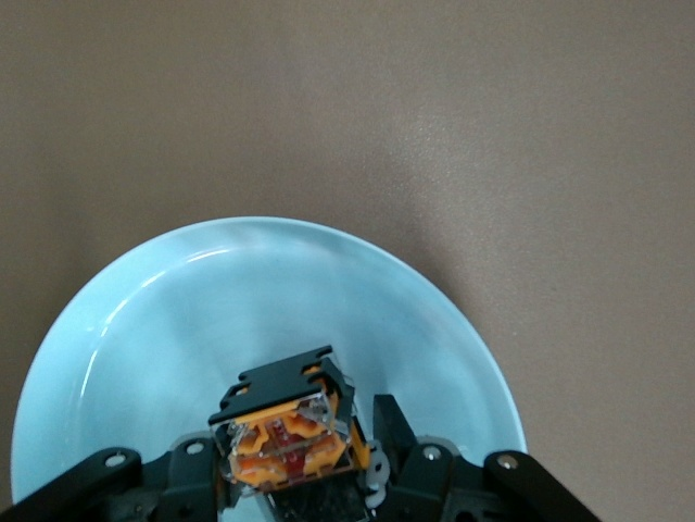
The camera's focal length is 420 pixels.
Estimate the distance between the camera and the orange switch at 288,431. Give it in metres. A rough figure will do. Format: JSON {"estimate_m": 0.12}
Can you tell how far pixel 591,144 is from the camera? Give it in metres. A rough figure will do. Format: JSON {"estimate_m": 0.15}
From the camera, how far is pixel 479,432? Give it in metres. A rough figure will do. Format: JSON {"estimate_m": 0.15}
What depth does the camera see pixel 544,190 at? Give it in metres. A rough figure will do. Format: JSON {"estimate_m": 0.15}
